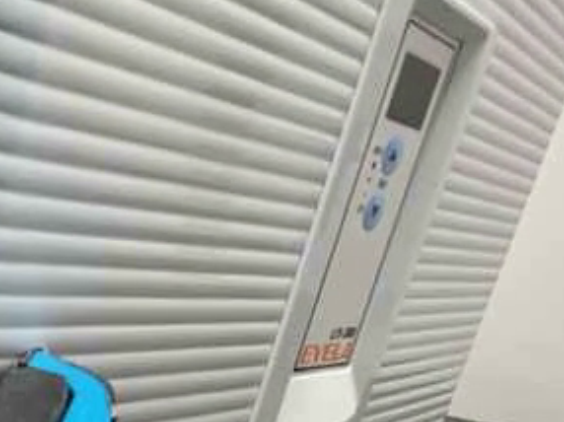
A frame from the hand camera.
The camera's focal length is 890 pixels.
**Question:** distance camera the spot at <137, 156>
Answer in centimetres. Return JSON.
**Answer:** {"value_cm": 18.7}

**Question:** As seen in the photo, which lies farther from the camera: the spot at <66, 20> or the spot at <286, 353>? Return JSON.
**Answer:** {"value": "spot at <286, 353>"}

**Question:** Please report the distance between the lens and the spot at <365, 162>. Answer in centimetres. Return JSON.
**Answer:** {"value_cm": 26.7}

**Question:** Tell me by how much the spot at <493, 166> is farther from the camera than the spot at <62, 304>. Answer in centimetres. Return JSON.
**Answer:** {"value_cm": 16.1}

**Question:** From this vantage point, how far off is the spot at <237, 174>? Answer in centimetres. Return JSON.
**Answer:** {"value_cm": 21.6}

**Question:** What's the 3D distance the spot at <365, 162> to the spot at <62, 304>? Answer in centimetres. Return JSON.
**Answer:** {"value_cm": 11.5}

